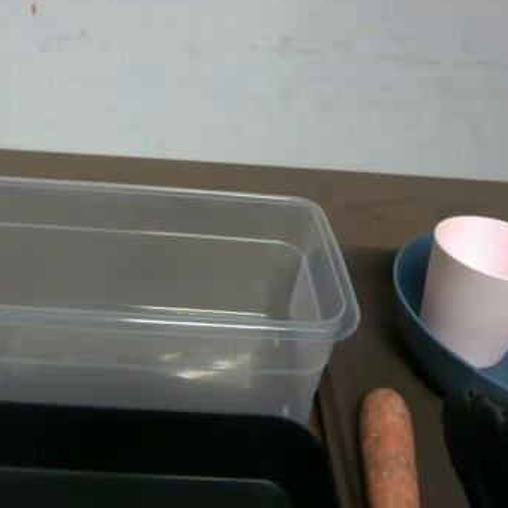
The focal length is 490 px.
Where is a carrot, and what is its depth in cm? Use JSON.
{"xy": [387, 445], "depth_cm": 24.7}
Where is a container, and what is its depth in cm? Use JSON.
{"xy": [51, 291], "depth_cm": 36.1}
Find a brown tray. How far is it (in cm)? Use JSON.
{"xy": [370, 360], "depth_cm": 33.3}
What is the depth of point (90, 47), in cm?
54.1
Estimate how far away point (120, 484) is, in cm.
24.4
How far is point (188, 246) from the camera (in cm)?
33.9
